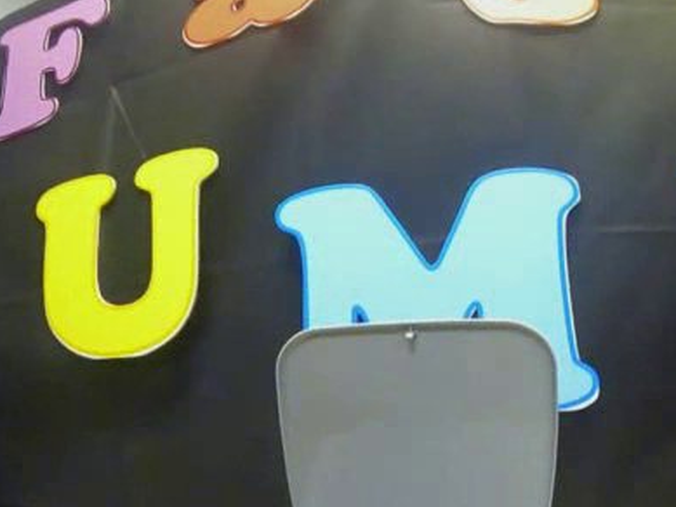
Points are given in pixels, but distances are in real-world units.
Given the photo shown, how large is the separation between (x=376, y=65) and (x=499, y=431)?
520mm

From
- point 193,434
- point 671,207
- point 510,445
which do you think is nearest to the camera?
point 510,445

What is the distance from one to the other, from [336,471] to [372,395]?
0.07 meters

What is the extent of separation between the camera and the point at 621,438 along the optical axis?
1.685ft

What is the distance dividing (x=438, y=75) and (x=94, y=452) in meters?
0.70

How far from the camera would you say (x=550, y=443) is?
0.31m

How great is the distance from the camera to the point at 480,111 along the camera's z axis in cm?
60.6

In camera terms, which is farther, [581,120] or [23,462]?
[23,462]

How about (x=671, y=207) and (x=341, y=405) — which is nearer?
(x=341, y=405)

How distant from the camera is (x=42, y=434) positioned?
2.223ft

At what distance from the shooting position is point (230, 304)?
63.6 cm

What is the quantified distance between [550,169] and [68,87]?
713 mm

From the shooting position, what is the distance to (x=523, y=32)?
617 mm

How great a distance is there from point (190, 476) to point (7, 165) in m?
0.62

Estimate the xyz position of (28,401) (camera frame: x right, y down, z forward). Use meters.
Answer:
(-0.452, 0.216, 0.689)

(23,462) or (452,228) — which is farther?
(23,462)

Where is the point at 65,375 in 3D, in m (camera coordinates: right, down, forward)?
(-0.375, 0.170, 0.678)

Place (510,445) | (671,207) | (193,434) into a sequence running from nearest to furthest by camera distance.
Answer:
(510,445) < (671,207) < (193,434)

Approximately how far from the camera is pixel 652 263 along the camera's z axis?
0.53 metres

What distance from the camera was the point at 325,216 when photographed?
0.62 metres

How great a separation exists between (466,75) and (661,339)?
1.310 ft

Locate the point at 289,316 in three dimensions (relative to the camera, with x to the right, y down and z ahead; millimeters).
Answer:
(-54, 79, 614)

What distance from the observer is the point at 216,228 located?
25.96 inches
